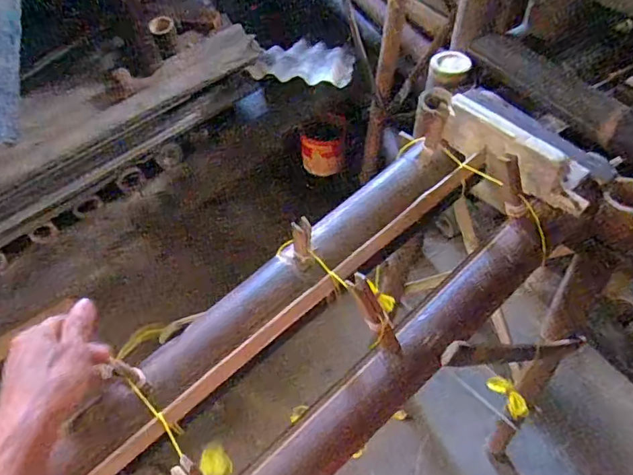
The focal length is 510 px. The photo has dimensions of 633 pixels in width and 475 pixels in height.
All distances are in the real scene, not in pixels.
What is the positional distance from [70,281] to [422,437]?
38.94 inches

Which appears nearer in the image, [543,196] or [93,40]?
[543,196]

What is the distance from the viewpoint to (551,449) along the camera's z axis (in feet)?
3.84

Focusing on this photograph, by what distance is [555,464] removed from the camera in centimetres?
115.5

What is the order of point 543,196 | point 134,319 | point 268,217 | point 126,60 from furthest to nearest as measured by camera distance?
point 268,217 > point 134,319 > point 126,60 > point 543,196

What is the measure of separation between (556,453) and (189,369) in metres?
1.05

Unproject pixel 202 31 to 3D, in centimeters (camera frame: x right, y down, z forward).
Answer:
(-30.6, -55.3, 135.1)

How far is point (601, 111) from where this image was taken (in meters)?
0.86

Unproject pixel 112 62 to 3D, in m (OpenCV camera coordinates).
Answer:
(-0.527, -0.453, 1.295)

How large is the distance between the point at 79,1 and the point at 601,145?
3.885 feet

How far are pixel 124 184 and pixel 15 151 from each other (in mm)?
282

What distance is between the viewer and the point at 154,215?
148.9 centimetres

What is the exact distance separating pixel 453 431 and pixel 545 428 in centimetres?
21.4

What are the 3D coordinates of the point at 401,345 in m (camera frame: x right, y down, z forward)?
(0.071, 0.091, 0.427)

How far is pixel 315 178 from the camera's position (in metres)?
1.63

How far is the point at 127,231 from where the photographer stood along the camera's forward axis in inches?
56.97

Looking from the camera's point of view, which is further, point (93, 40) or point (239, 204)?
point (239, 204)

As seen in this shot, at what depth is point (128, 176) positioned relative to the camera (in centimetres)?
141.0

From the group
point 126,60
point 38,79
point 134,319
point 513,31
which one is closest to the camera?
point 513,31

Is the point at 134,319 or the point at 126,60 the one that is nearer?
the point at 126,60

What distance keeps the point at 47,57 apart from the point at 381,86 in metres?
0.86

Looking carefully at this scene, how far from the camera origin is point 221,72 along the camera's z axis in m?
1.41

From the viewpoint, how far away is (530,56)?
93.0 centimetres
